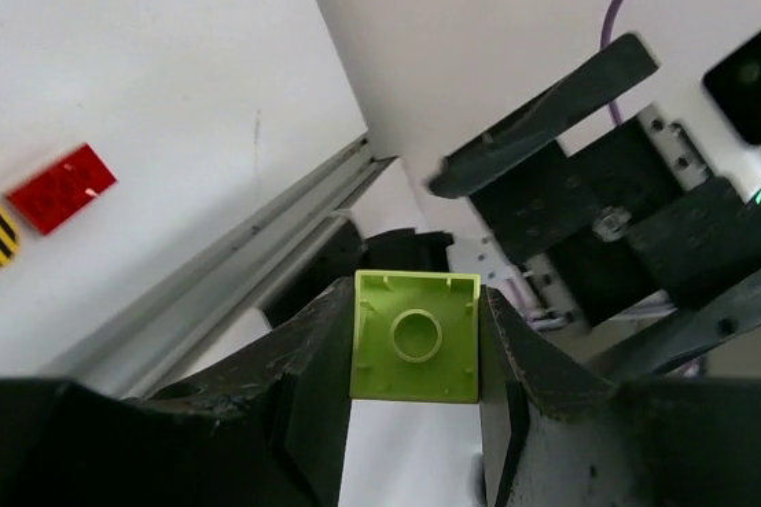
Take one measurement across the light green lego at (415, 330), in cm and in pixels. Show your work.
Physical size: about 3.1 cm
Edges: (413, 400), (417, 273)
Size in pixels = sqrt((417 - 413)^2 + (400 - 273)^2) = 127 px
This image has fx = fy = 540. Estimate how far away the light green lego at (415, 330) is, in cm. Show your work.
Distance from the camera = focal length * physical size / size in pixels = 540 * 3.1 / 127 = 13.2 cm
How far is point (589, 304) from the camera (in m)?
0.25
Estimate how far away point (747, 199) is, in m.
0.23
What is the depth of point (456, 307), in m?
0.14
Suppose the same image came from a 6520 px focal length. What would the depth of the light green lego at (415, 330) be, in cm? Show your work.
Distance from the camera = focal length * physical size / size in pixels = 6520 * 3.1 / 127 = 159.1 cm
